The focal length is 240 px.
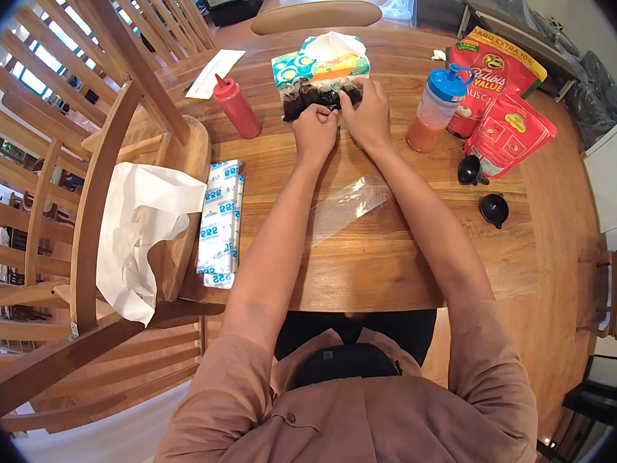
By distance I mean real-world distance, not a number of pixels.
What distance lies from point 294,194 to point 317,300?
0.174 meters

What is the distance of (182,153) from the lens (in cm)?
41.6

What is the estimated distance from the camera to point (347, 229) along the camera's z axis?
1.304 feet

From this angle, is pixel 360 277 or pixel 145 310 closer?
pixel 145 310

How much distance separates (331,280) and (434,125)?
32.1 centimetres

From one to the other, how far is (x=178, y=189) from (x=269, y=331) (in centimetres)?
23.1

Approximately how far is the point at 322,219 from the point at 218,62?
58.4 centimetres

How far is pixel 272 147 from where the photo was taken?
17.84 inches

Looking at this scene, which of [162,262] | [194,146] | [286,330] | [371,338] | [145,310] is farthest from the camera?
[286,330]

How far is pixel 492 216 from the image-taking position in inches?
13.87

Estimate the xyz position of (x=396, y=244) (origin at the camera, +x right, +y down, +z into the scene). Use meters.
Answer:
(0.147, 0.021, 0.380)

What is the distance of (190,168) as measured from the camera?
16.08 inches

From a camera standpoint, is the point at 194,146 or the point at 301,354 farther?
the point at 301,354

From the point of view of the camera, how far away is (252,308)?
0.873 feet

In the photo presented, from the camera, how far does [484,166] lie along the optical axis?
0.347 meters

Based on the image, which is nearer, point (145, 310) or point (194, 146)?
point (145, 310)

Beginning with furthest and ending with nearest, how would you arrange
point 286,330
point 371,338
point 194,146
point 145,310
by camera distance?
point 286,330 > point 371,338 > point 194,146 > point 145,310

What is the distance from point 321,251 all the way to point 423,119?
0.287 meters

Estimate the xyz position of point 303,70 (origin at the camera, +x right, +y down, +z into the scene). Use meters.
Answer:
(-0.009, -0.313, 0.389)

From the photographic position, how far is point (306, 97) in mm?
421

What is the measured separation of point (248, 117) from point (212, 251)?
0.255 metres

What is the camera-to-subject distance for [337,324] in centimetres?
57.3

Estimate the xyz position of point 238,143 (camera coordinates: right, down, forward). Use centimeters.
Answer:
(-14.9, -18.8, 47.0)
